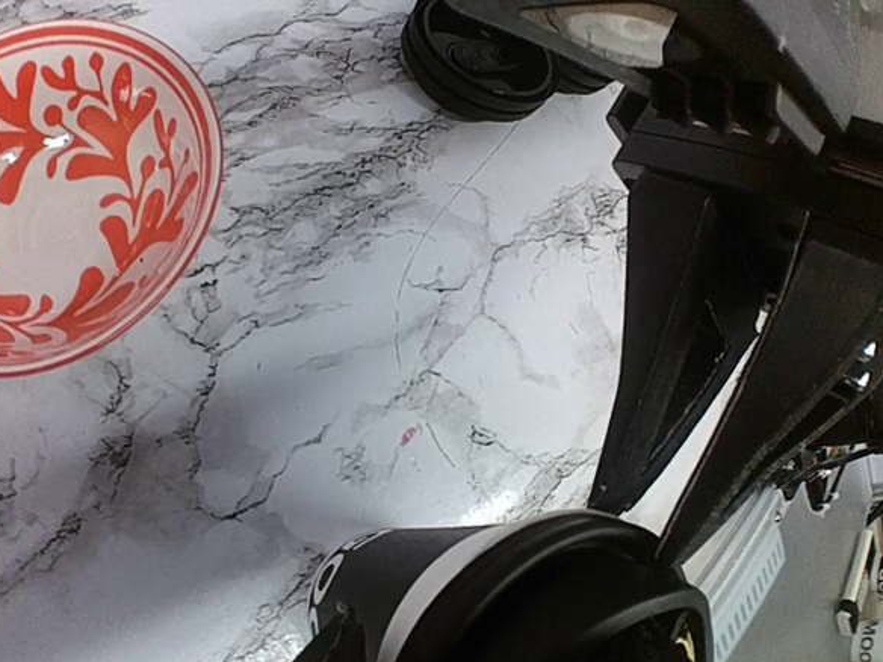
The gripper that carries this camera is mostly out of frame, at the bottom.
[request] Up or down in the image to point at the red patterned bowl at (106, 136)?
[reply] up
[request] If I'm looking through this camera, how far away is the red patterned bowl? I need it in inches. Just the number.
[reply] 5.2
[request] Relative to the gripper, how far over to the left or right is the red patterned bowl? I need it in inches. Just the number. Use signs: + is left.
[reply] +5.3
